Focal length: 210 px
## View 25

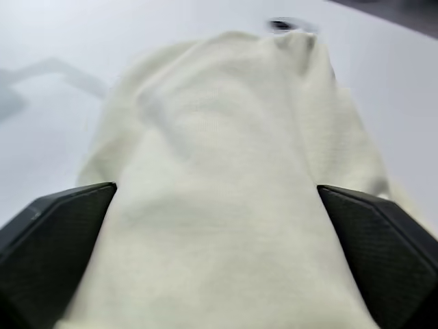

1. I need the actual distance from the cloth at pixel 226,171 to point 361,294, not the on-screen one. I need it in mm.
roughly 61 mm
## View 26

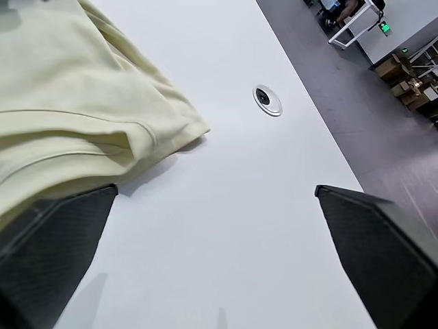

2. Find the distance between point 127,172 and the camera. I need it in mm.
roughly 157 mm
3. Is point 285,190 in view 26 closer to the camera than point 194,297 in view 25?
nope
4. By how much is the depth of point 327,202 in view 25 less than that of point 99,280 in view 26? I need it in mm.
42 mm
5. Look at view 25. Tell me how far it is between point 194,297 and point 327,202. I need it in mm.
roughly 61 mm
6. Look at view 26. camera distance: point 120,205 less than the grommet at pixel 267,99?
yep
